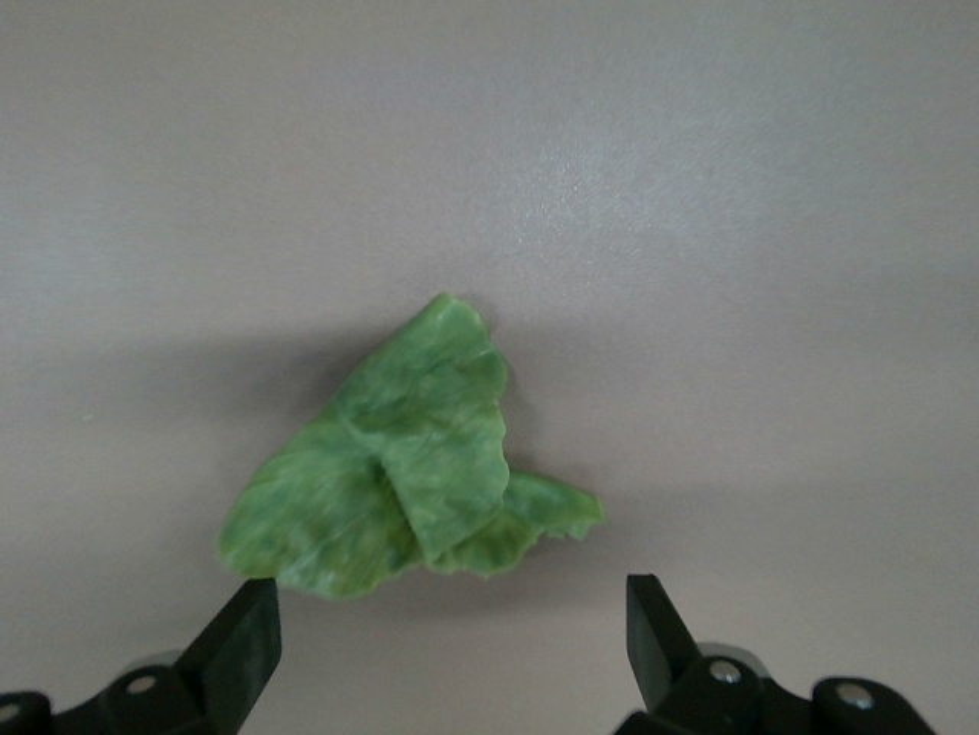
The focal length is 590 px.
The straight-line distance between the gripper tips and the green lettuce is 5.9 cm.
